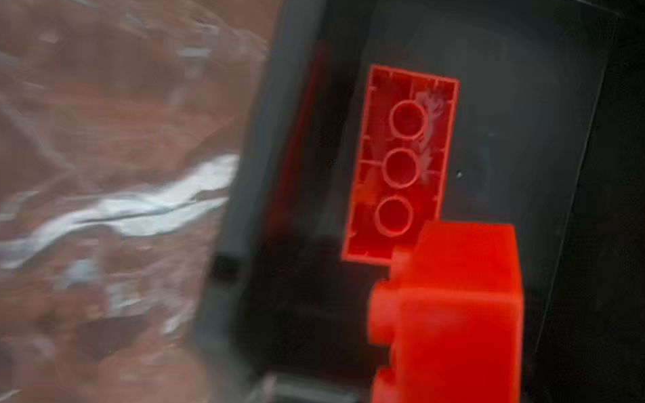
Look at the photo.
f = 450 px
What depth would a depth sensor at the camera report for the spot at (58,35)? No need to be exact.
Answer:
approx. 20 cm
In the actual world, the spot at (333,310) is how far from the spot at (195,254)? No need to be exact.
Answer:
approx. 6 cm
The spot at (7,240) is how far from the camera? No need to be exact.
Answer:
approx. 21 cm
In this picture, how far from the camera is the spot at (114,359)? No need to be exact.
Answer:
approx. 21 cm
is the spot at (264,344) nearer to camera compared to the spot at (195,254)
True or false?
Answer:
true
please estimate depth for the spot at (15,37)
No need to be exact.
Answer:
approx. 20 cm
